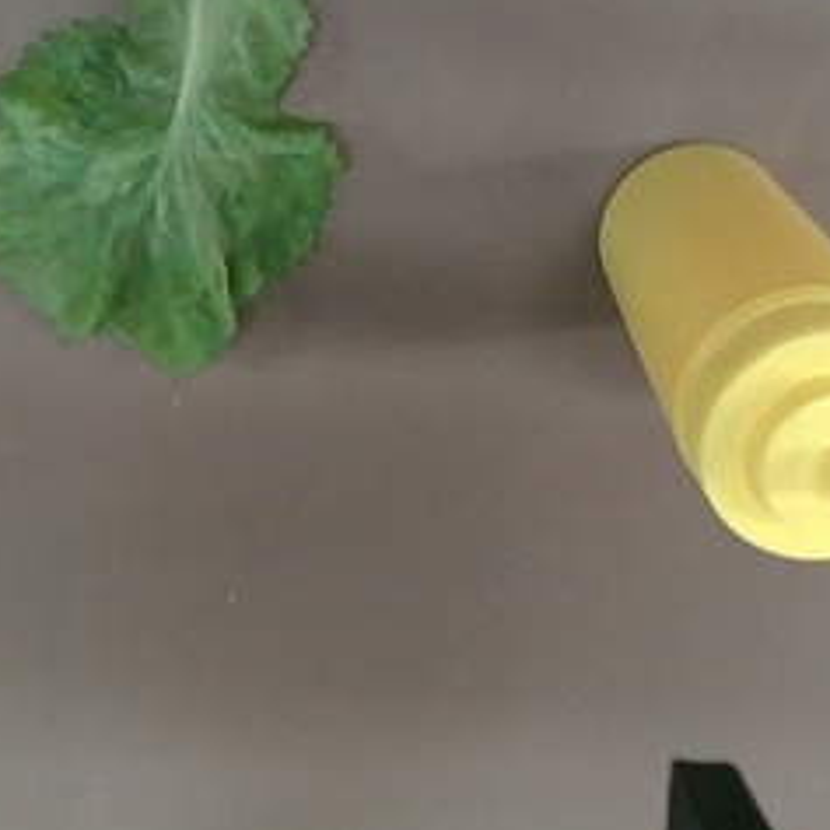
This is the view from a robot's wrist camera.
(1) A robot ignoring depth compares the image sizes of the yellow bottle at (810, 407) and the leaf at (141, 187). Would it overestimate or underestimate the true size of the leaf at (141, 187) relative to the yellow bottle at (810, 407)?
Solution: underestimate
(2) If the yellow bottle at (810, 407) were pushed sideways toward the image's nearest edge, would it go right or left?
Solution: right
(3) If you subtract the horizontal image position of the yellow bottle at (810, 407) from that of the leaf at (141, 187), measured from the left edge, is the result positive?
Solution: no
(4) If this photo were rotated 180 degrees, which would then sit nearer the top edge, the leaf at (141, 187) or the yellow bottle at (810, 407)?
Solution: the yellow bottle
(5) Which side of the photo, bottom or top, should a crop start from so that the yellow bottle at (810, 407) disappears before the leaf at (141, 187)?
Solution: bottom
